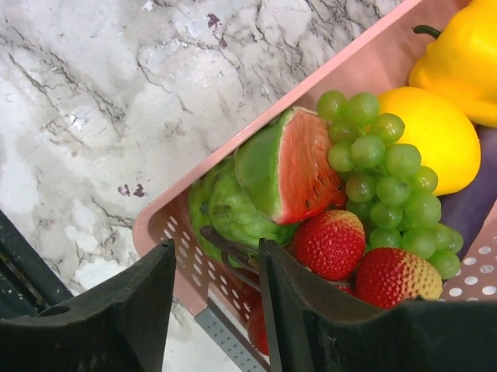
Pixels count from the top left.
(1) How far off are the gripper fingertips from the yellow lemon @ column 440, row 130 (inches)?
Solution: 6.3 in
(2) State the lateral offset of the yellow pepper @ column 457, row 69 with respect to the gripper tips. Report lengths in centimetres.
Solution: 14.6 cm to the right
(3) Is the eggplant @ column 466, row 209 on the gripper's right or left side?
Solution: right
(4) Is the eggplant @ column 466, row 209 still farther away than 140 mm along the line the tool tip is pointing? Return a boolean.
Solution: false
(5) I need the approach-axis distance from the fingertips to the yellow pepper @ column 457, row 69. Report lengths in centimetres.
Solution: 11.1 cm
